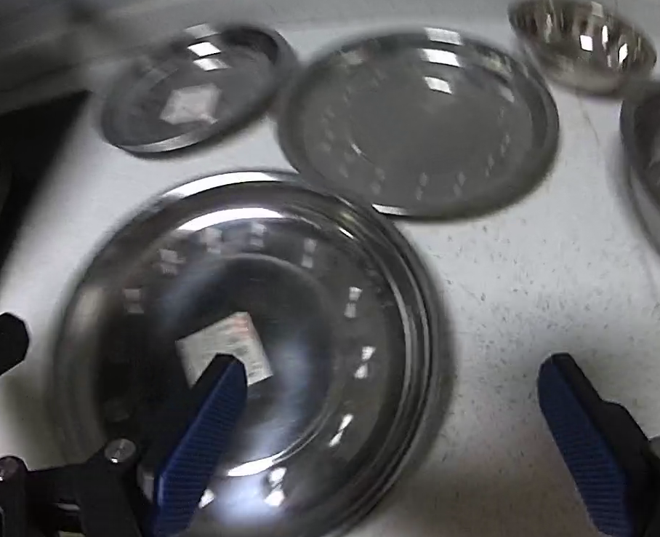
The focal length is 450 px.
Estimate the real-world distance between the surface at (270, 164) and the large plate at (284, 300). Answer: A string stretched from the surface at (270, 164) to the large plate at (284, 300) would measure 3.9in.
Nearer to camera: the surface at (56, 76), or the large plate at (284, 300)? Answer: When the surface at (56, 76) and the large plate at (284, 300) are compared by distance to the camera, the closer is the large plate at (284, 300).
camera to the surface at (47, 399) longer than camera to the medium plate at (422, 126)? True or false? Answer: false
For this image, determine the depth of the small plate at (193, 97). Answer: The small plate at (193, 97) is at a depth of 13.2in.
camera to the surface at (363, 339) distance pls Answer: The photo places the surface at (363, 339) at a depth of 8.3in.
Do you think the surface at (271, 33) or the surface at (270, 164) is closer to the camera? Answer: Of the surface at (270, 164) and the surface at (271, 33), the one nearer the lens is the surface at (270, 164).
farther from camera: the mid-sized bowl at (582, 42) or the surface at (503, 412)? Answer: From the camera's viewpoint, the farther of the mid-sized bowl at (582, 42) and the surface at (503, 412) is the mid-sized bowl at (582, 42).
